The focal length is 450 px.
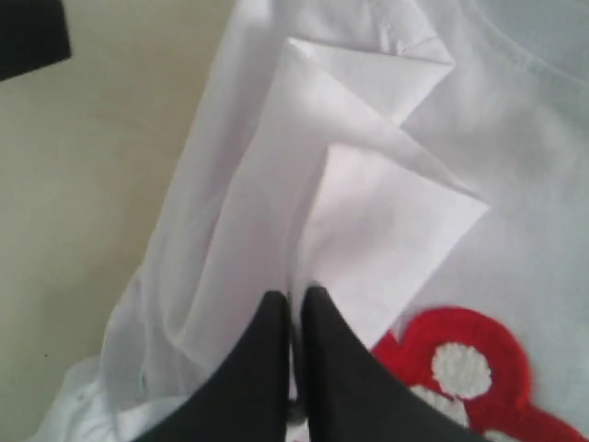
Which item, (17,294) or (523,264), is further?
(17,294)

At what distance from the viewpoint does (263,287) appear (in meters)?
0.161

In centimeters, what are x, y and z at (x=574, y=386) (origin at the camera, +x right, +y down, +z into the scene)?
(7.6, 5.0, 12.4)

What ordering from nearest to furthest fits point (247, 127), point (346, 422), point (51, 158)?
point (346, 422) → point (247, 127) → point (51, 158)

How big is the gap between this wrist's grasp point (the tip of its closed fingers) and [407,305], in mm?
46

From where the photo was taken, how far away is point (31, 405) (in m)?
0.241

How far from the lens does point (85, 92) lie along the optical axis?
0.766 feet

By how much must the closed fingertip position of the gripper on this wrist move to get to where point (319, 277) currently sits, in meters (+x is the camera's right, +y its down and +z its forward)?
(0.009, -0.008, 0.023)

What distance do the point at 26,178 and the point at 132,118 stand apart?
8.4 centimetres

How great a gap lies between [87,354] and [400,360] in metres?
0.160

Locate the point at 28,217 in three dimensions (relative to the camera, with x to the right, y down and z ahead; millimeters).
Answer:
(-145, 9, 251)

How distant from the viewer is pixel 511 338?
0.433ft

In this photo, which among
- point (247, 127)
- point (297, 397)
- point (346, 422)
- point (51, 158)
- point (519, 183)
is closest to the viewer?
point (346, 422)

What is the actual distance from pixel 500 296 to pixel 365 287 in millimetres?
39

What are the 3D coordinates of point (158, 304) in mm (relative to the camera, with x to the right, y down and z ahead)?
(-57, 43, 192)

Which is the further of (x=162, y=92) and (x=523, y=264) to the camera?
(x=162, y=92)

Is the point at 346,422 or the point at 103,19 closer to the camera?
the point at 346,422

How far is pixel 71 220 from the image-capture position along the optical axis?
0.236m

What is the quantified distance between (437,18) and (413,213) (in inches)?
2.53

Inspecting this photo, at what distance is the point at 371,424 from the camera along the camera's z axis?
61 millimetres

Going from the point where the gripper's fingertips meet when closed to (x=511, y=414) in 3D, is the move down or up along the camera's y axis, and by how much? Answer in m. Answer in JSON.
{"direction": "down", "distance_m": 0.028}

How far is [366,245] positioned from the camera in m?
0.146

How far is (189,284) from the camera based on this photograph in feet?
0.598

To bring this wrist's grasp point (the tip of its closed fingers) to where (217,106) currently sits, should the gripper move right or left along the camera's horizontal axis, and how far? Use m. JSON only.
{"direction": "left", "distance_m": 0.030}

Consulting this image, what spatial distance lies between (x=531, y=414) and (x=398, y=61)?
0.376 ft

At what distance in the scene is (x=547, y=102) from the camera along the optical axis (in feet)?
0.444

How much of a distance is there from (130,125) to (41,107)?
0.068 m
